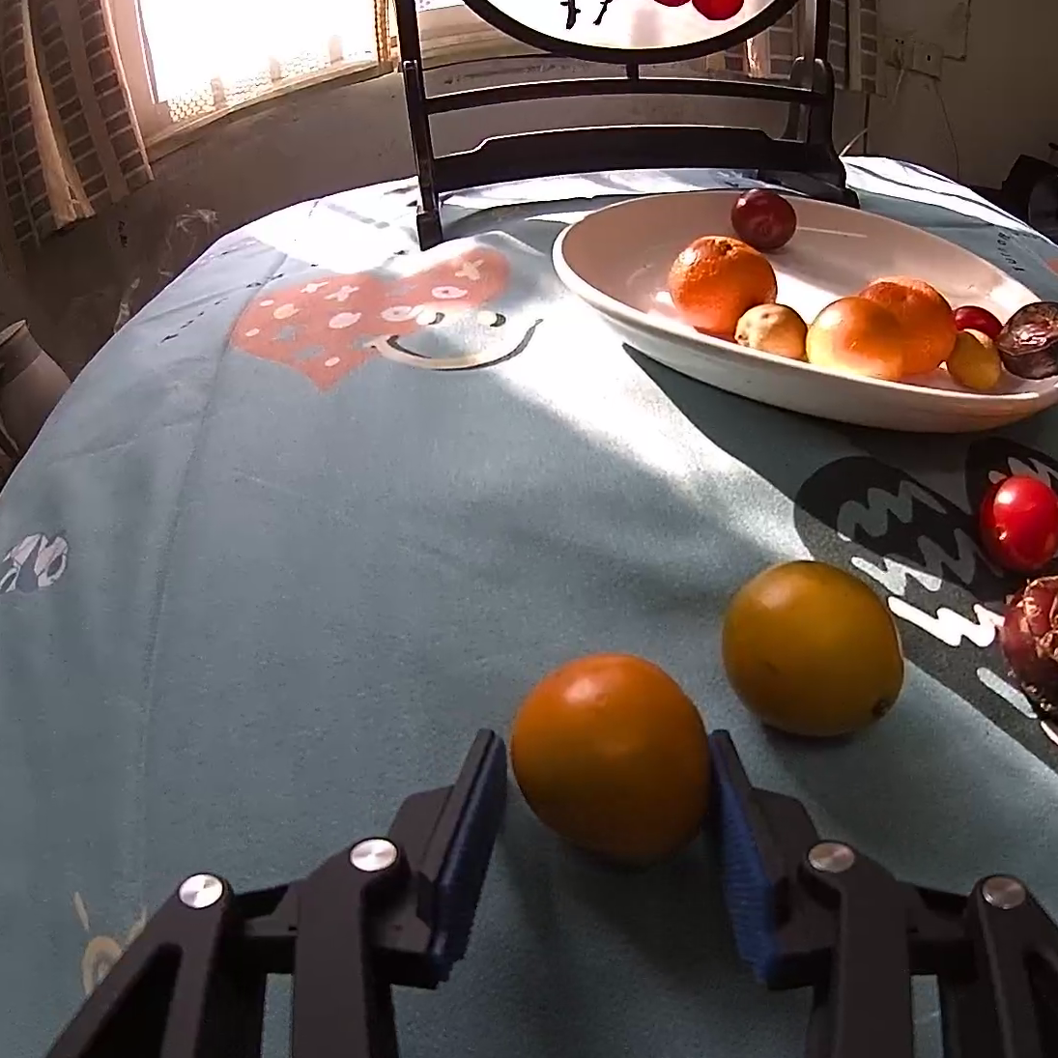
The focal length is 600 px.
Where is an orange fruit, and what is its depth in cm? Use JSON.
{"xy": [608, 745], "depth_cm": 9.9}
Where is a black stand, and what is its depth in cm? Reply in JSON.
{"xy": [801, 160], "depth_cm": 41.6}
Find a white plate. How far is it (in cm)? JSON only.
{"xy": [618, 252], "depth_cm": 27.9}
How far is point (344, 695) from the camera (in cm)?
13.8
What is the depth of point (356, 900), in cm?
6.6
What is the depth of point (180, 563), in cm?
16.3
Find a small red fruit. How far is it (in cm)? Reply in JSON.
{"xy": [1021, 509], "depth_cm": 14.7}
